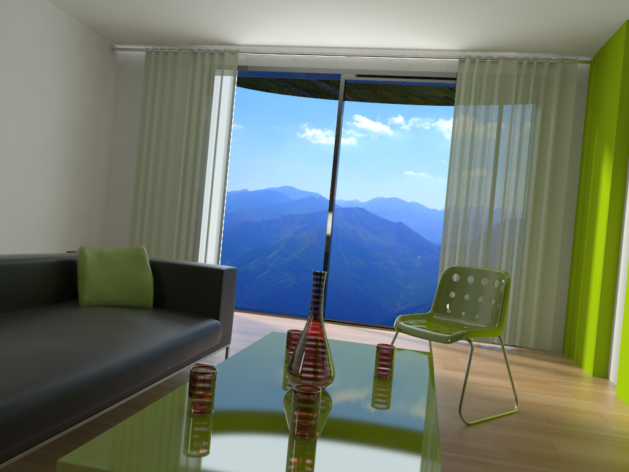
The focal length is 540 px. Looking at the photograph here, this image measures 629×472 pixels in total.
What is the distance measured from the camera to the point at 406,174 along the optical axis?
1131 cm

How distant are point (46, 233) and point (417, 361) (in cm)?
388

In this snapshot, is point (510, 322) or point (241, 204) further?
point (241, 204)

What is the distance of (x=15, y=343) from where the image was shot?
1991mm

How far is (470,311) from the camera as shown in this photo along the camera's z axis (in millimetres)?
3174

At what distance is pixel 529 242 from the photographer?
4831 mm

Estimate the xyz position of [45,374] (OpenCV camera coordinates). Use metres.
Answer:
(-0.85, 0.44, 1.71)

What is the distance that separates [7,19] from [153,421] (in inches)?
161

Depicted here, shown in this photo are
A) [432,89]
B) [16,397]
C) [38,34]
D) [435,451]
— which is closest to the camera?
[435,451]

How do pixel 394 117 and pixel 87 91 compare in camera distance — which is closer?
pixel 87 91

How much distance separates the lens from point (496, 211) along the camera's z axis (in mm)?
4901

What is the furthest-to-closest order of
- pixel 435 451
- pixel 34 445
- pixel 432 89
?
pixel 432 89, pixel 34 445, pixel 435 451

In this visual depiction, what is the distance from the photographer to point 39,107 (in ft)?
15.4

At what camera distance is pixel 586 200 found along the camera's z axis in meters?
4.60

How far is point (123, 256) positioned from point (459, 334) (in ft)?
6.12

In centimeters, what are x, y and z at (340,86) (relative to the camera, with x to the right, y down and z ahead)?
(26, -147, 535)

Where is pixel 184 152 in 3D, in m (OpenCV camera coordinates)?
(-1.32, -0.85, 5.52)

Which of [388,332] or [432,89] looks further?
[432,89]

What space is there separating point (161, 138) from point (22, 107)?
1344 mm

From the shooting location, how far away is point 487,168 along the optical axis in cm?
493

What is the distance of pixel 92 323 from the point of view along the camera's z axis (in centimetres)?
244

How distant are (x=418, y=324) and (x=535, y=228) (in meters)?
2.34

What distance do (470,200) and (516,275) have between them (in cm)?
78
